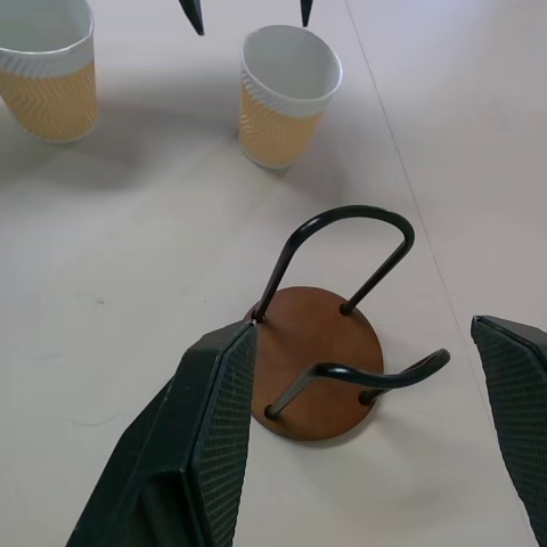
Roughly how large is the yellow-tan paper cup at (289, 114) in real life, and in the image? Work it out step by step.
Actual size ≈ 9.9 cm
Opposite edges: (288, 165), (293, 26)
Size in pixels = √((293 - 288)² + (165 - 26)²) = 139 px
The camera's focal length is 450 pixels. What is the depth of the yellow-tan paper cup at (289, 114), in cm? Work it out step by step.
Depth = focal length × actual size / size in pixels = 450 × 9.9 / 139 = 32.1 cm
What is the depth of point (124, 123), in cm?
34.5
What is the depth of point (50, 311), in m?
0.274
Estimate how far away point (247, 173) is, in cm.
35.8
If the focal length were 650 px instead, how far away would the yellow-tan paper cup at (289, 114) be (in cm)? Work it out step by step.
Depth = focal length × actual size / size in pixels = 650 × 9.9 / 139 = 46.3 cm
